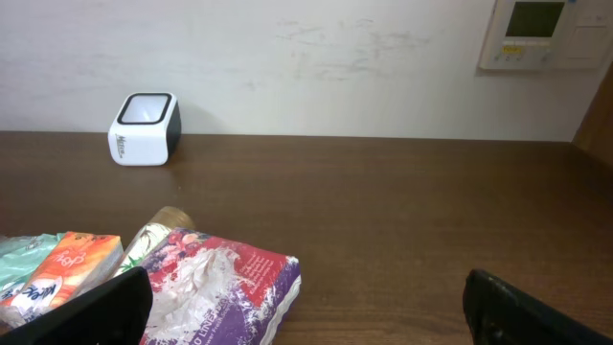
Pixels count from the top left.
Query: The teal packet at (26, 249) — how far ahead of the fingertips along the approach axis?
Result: 15.2 centimetres
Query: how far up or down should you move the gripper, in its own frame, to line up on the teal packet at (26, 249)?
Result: Down by 11.0 centimetres
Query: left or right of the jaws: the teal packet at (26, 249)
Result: Left
